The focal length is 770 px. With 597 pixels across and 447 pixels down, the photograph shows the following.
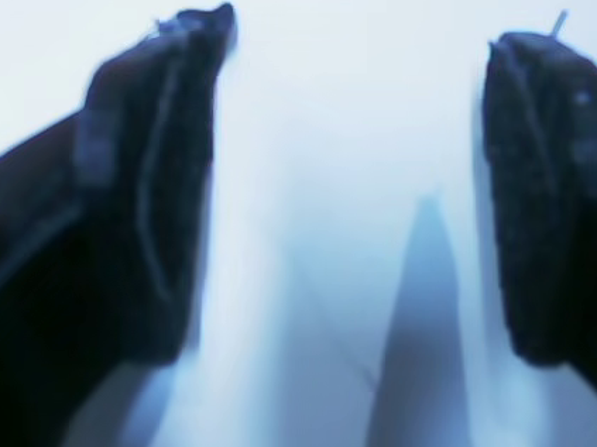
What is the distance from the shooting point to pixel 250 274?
119 mm

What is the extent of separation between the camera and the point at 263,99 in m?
0.12

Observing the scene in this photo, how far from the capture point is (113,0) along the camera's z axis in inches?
4.45

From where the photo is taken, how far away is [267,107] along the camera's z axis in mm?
120
